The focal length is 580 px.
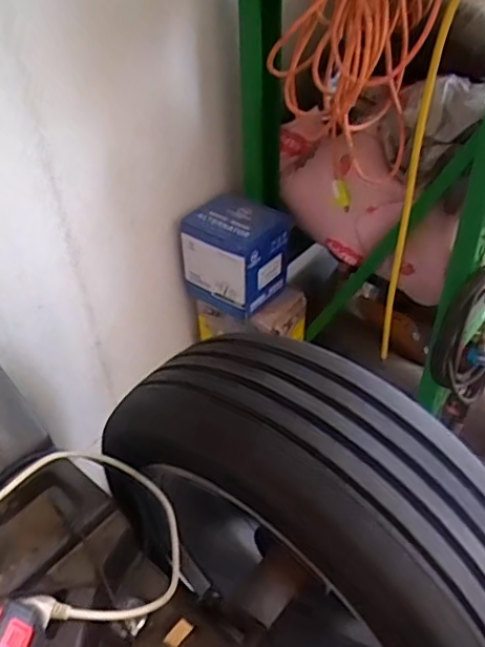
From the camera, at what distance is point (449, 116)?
36.85 inches

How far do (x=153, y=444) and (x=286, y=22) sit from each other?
877 mm

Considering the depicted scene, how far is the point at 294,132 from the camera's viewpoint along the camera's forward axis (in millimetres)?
1236

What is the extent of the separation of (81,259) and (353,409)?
62.7cm

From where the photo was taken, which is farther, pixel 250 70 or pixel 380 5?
pixel 250 70

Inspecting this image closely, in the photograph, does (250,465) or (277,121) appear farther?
(277,121)

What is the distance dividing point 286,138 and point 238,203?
0.18 m

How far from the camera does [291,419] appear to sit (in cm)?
62.7

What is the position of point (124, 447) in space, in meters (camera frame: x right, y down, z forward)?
(-0.150, 0.158, 0.738)

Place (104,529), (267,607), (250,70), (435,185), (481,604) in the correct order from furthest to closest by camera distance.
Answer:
(250,70) > (435,185) > (267,607) > (104,529) > (481,604)

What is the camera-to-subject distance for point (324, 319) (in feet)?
4.33

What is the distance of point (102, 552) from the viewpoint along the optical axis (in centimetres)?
64.5

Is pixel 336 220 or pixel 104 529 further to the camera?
pixel 336 220

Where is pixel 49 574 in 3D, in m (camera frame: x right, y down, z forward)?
(-0.208, 0.270, 0.626)

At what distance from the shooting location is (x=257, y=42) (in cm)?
112.1

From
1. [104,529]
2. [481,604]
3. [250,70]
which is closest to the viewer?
[481,604]

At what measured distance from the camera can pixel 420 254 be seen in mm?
1120

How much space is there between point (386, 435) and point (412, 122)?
586 millimetres

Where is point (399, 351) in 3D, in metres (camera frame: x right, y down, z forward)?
(0.383, 0.068, 1.431)

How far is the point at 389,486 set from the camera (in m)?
0.59

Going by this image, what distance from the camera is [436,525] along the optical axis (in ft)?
1.91

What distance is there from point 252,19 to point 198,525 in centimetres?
95.2

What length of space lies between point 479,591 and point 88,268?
0.81 metres
